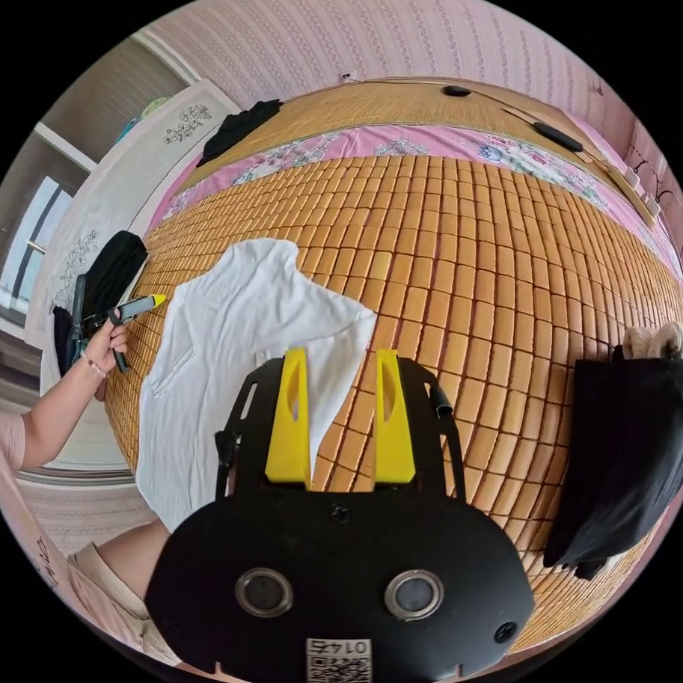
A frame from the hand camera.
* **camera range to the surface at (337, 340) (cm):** 23.3
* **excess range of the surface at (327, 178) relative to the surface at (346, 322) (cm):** 9.7
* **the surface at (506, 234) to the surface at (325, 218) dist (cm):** 26.6
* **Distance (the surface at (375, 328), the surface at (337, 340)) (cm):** 4.4
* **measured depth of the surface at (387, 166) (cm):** 30.2
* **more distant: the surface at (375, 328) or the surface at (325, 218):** surface at (325, 218)
